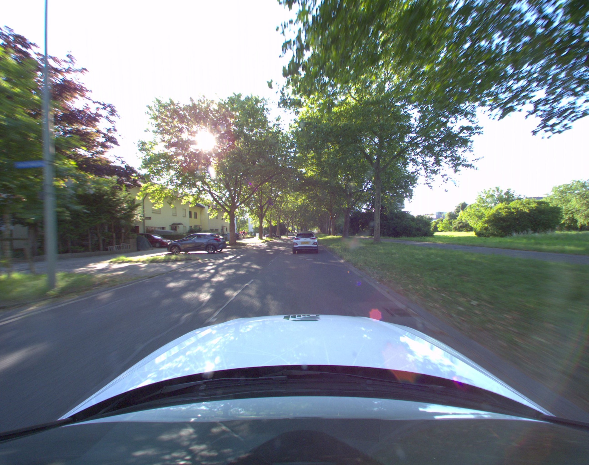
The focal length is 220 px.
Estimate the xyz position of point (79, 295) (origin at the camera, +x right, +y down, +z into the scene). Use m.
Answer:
(-5.56, 1.61, 5.58)

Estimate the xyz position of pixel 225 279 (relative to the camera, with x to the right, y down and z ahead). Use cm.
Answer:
(-237, 156, 717)

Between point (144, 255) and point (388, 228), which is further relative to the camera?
point (388, 228)

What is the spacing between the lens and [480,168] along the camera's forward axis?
17605 mm

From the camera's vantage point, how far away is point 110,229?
18423 mm

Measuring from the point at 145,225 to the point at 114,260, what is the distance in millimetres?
17338

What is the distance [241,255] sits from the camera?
15.0 m

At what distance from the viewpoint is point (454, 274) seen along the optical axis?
6.10 metres

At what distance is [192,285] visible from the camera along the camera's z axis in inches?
257

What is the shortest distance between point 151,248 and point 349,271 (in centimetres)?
2315

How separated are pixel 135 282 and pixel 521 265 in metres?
11.8

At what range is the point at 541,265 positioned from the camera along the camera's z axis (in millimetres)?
6274

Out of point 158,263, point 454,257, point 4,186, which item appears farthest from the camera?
point 158,263

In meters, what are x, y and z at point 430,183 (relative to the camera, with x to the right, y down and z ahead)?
(10.91, -3.87, 18.21)

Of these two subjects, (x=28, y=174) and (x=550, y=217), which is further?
(x=550, y=217)

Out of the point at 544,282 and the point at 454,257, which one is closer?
the point at 544,282

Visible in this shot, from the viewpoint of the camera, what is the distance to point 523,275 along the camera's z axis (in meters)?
5.31

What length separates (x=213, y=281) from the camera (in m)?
7.05

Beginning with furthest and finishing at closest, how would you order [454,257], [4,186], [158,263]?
[158,263] → [454,257] → [4,186]

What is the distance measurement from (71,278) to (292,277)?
21.4ft

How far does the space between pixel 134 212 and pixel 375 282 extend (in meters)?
19.1

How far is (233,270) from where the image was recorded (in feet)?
29.3

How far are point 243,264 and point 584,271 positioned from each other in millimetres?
10959
